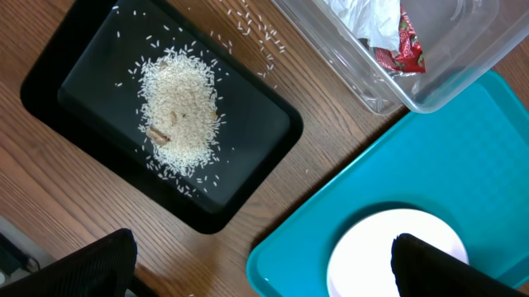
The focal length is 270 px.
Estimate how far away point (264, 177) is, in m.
0.351
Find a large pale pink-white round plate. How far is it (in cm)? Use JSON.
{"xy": [360, 277], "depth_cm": 36.8}
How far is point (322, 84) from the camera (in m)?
0.332
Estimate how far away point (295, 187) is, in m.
0.356
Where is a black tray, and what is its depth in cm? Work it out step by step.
Pixel: (72, 96)
Opposite edges: (58, 29), (266, 176)
Span in the image = √((266 - 58)² + (176 - 29)²) = 255 px
Real span ≈ 29.7 cm
Distance from the camera = focal length × real span / span in the image = 270 × 29.7 / 255 = 31.4 cm
